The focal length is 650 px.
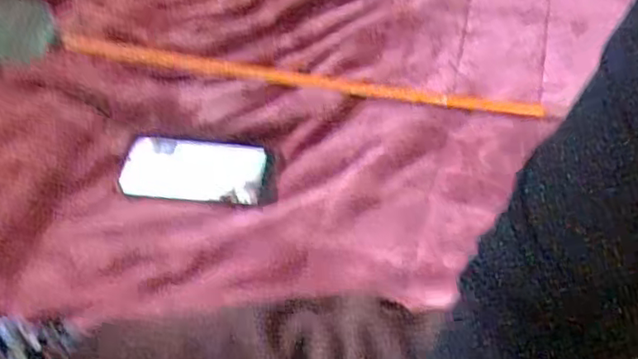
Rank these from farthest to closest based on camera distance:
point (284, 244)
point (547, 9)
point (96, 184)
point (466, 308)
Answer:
1. point (547, 9)
2. point (96, 184)
3. point (284, 244)
4. point (466, 308)

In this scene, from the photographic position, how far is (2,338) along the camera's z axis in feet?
1.591

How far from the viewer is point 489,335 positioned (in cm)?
39.8

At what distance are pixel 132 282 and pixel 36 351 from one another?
0.458ft

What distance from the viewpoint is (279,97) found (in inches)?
29.76

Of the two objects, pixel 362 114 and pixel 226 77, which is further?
pixel 226 77

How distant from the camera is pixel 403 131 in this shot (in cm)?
70.7

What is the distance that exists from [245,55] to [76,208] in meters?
0.346

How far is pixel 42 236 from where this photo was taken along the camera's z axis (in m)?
0.641

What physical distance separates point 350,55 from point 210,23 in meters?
0.212

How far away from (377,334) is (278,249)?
0.193m

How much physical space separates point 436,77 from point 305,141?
0.617ft

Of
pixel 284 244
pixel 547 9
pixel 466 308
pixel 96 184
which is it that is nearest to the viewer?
pixel 466 308

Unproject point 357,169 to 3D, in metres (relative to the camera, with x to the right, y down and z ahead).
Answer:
(0.041, -0.010, 0.691)

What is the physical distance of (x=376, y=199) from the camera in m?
0.668

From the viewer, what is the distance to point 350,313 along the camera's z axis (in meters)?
0.469

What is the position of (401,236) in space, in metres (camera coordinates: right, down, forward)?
(0.082, 0.057, 0.641)

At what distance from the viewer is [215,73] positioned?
0.804m

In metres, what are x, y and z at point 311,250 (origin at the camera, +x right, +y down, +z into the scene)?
(-0.007, 0.068, 0.625)

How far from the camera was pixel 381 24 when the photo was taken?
0.840m

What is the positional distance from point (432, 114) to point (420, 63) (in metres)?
0.120
